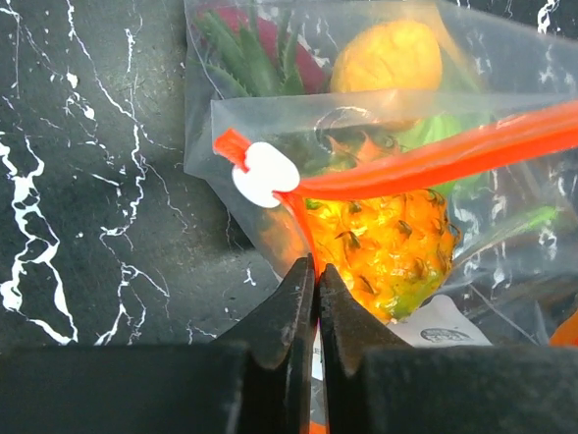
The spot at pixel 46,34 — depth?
27.2 cm
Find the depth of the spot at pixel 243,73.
30.2 cm
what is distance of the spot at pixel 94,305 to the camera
31.1 cm
